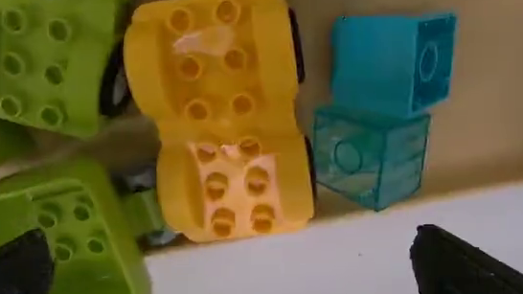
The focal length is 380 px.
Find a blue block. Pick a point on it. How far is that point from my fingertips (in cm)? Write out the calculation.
Where the fingertips would meet: pixel (233, 247), depth ≈ 9.5 cm
Blue block: pixel (369, 155), depth ≈ 13.6 cm
Ahead = object depth − fingertip depth = 13.6 − 9.5 = 4.1 cm
Right of the fingertips ≈ 5.0 cm
Down from the fingertips ≈ -1.9 cm
Total distance = √(ahead² + right² + down²) = √(4.1² + 5.0² + (-1.9)²) = 6.7 cm
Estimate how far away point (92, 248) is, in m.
0.148
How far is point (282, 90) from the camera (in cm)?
12.7
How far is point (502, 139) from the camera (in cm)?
15.3
